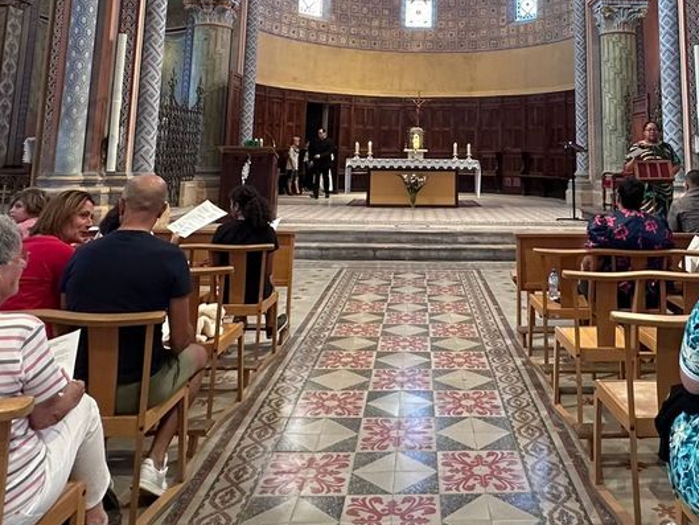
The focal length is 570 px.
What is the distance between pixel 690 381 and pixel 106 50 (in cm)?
815

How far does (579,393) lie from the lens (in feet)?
9.00

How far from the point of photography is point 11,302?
2.66m

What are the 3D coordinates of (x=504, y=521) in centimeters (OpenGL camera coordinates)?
(62, -98, -223)

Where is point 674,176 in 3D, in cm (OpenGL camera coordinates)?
(442, 115, -691)

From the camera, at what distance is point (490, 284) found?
20.8 ft

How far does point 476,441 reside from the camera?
288 cm

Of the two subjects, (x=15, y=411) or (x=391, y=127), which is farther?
(x=391, y=127)

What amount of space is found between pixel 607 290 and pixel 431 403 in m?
1.21

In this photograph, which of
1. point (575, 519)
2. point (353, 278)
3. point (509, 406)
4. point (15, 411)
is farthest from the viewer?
point (353, 278)

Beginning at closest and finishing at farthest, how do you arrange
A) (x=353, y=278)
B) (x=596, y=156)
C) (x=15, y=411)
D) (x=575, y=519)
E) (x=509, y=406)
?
(x=15, y=411), (x=575, y=519), (x=509, y=406), (x=353, y=278), (x=596, y=156)

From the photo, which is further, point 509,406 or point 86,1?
point 86,1

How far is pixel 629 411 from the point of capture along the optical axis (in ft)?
6.80

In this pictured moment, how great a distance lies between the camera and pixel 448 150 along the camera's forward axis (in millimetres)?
17013

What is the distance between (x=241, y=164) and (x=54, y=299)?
7535 mm

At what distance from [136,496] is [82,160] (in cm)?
647

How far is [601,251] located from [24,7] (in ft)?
50.3

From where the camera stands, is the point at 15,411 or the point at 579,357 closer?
the point at 15,411

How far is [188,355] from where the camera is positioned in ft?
8.70

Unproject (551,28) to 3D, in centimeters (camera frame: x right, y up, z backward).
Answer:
(593, 681, -1504)

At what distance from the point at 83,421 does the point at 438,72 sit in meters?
16.7

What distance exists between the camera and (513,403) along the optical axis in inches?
129

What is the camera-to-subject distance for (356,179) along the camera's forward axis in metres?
18.2
